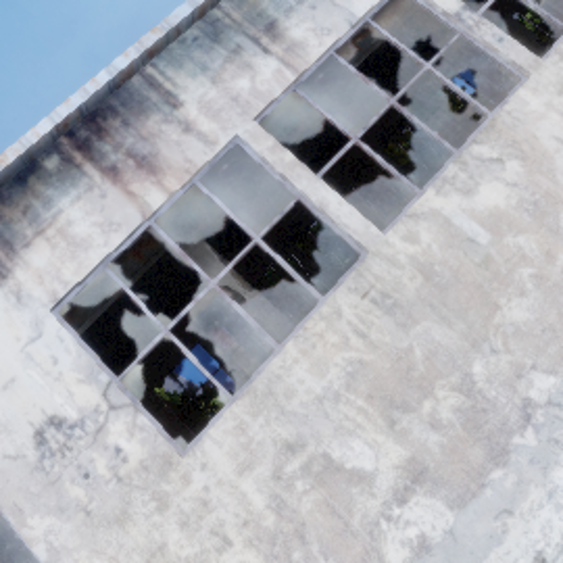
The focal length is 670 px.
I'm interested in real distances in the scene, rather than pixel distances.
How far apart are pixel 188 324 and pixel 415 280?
15.8 m

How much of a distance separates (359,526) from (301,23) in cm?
729

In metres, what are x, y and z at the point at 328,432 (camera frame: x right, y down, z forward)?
(0.55, 1.84, 9.28)

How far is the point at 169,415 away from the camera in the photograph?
2690 cm

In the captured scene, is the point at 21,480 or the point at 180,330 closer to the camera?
the point at 21,480

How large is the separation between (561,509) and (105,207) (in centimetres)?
709

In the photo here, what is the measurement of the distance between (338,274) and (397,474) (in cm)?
2629

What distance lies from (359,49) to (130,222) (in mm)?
7041

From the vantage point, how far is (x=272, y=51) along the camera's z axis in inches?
407

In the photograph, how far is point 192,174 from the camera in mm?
9773

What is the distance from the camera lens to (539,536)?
30.6 feet

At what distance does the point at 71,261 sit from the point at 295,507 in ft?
14.1

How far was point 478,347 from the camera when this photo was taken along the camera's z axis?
973cm

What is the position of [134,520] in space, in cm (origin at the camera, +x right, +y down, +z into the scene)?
(-186, 283, 882)

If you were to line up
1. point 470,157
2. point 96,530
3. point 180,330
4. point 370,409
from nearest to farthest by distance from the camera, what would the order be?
point 96,530 → point 370,409 → point 470,157 → point 180,330

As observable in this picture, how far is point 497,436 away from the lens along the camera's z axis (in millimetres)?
9520

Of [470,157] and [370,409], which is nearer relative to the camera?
[370,409]

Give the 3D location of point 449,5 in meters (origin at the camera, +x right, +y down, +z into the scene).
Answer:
(2.82, -4.67, 10.85)

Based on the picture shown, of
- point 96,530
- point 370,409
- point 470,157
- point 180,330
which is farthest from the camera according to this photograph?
point 180,330

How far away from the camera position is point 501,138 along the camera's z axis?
410 inches

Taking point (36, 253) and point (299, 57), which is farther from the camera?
point (299, 57)

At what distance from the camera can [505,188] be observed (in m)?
10.3

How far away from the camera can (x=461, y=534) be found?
9.23 metres
